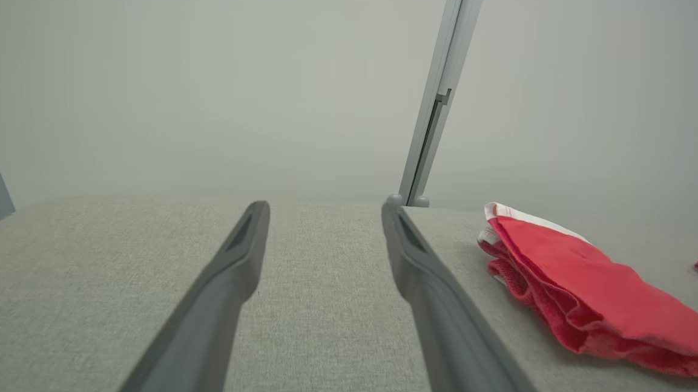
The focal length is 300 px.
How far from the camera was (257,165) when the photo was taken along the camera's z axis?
68.4 cm

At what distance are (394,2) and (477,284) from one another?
53.1 cm

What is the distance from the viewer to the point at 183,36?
1.786 feet

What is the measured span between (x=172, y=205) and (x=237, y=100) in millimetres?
323

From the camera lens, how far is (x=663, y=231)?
505mm

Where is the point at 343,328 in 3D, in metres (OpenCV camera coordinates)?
(-0.004, 0.104, 0.232)

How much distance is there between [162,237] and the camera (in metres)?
0.303

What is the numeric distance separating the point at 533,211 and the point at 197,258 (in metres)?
0.851

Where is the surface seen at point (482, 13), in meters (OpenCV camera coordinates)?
(0.266, -0.365, 0.584)

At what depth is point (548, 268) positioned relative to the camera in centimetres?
25.6

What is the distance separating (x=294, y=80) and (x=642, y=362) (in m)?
0.628

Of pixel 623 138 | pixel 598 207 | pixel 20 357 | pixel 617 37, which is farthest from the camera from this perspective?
pixel 598 207

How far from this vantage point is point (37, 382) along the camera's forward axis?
0.164 metres

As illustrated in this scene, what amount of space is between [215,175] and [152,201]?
1.044 ft

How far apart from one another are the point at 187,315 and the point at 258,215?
3.8 cm

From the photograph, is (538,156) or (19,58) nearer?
(19,58)

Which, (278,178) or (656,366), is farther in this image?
(278,178)

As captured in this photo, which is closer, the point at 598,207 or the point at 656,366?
the point at 656,366

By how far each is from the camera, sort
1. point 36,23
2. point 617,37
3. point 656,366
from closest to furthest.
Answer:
point 656,366 < point 36,23 < point 617,37

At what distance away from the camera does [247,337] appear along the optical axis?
8.41 inches

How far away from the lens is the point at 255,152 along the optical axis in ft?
2.195

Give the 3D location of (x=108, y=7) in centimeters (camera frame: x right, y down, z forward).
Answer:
(-45.1, -35.4, 50.6)

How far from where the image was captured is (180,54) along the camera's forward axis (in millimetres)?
558
